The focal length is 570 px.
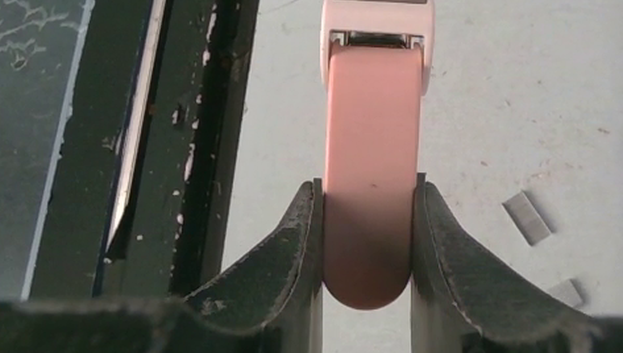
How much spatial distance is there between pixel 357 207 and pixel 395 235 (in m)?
0.011

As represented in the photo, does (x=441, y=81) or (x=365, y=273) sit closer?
(x=365, y=273)

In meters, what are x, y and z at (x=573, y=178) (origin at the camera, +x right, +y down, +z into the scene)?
(0.132, 0.001, 0.274)

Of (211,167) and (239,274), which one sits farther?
(211,167)

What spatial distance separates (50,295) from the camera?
41.6cm

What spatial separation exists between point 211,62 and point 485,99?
0.193m

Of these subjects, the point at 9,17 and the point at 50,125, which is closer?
the point at 50,125

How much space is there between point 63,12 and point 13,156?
12.0 centimetres

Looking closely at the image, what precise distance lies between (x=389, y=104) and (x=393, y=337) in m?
0.203

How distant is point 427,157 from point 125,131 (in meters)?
0.221

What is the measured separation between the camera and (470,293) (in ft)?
0.258

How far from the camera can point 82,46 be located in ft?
1.492

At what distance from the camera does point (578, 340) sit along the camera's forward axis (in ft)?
0.123

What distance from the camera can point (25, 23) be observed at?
49.2cm

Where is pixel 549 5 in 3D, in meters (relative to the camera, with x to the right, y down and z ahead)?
(0.132, -0.094, 0.294)

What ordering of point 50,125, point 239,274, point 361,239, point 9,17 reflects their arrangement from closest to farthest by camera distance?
point 239,274 < point 361,239 < point 50,125 < point 9,17

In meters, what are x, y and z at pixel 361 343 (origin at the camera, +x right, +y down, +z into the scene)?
(0.028, 0.089, 0.311)

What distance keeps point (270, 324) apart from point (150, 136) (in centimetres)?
36.0

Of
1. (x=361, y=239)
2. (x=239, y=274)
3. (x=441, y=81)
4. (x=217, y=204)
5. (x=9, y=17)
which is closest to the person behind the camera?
(x=239, y=274)

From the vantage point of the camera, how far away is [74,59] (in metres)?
0.456

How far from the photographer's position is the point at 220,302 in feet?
0.254

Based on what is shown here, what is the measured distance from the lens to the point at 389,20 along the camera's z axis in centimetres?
13.1

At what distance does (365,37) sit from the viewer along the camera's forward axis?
5.28 inches
